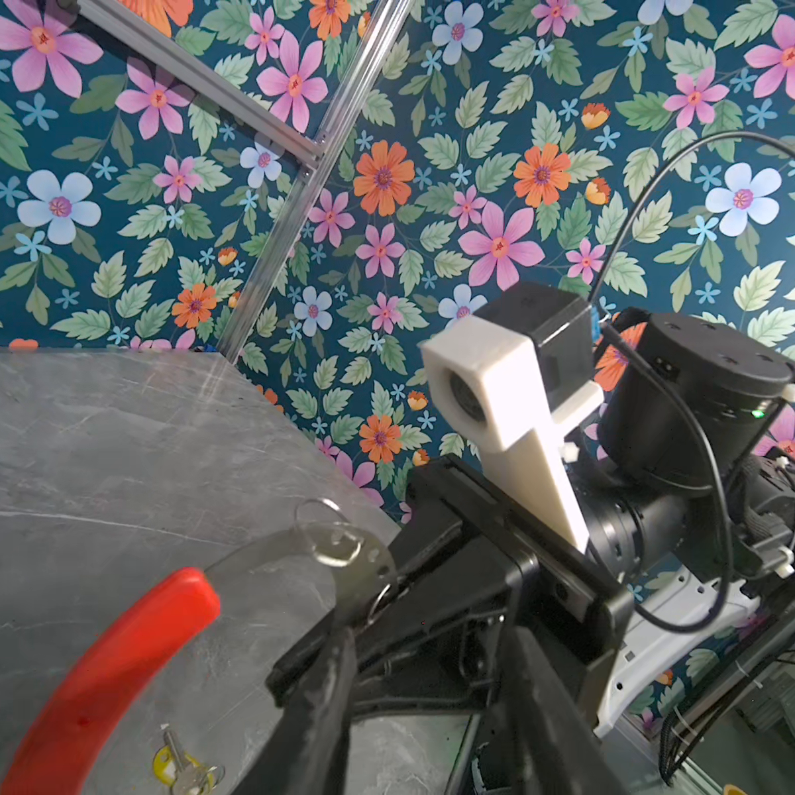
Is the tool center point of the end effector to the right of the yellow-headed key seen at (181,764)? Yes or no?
Yes
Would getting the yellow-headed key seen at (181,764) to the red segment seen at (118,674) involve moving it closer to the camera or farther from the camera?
closer
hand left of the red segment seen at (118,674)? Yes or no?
No
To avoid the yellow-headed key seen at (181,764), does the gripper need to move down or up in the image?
up
